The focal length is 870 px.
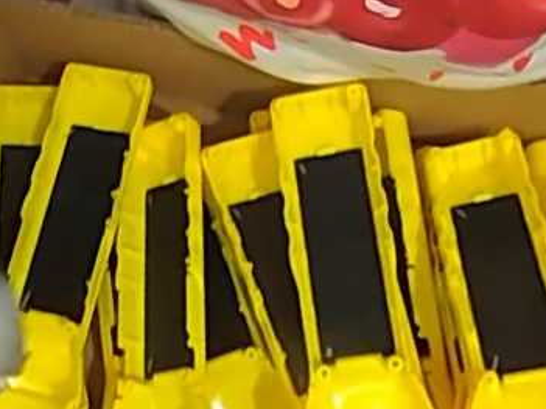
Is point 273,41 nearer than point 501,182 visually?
Yes

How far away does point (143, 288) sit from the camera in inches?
15.59

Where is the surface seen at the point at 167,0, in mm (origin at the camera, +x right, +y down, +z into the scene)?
(-40, -77, 331)

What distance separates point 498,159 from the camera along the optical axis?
42.2 centimetres

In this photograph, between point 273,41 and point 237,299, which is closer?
point 273,41

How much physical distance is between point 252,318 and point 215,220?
4.9cm

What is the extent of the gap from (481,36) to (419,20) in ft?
0.073

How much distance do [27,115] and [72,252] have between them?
0.075 m

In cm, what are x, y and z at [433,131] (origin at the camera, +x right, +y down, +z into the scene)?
(7.7, -3.5, 43.5)

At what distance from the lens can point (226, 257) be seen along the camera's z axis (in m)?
0.401

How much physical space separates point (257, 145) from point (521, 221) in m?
0.123

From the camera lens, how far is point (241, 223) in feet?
1.296

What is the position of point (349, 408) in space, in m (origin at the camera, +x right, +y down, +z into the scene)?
(0.031, 0.083, 0.359)

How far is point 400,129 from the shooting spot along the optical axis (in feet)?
1.403

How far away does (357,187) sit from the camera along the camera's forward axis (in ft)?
1.278

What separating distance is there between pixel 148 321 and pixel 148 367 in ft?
0.071

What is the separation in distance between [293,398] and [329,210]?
0.273 feet

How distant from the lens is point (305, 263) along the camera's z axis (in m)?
0.375

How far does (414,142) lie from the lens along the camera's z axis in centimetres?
43.2

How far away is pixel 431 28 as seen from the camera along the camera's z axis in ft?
0.948
